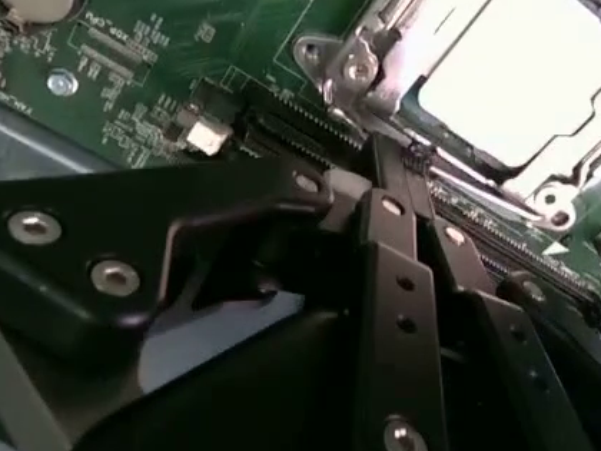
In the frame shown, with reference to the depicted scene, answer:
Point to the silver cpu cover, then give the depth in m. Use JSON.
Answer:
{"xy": [385, 33], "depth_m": 0.139}

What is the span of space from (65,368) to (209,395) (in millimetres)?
18

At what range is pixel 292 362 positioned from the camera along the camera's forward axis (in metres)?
0.078

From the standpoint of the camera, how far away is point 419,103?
147mm

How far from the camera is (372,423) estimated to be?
6.4 cm

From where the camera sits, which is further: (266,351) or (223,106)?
(223,106)

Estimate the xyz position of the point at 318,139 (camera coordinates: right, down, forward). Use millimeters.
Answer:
(5, -25, 161)

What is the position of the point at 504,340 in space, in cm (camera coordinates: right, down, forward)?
(3.2, 1.8, 8.8)

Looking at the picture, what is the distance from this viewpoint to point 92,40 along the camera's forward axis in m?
0.153

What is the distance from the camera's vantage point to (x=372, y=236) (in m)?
0.104

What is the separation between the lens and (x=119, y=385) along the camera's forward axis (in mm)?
72

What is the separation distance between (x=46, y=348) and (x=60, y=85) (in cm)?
10.9

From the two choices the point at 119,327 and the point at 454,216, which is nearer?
the point at 119,327

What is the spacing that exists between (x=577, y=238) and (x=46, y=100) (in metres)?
0.167

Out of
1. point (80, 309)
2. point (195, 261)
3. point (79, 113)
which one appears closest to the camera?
point (80, 309)

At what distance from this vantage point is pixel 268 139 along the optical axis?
0.156m

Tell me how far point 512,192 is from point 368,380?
0.112 metres

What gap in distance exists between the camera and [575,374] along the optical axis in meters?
0.099
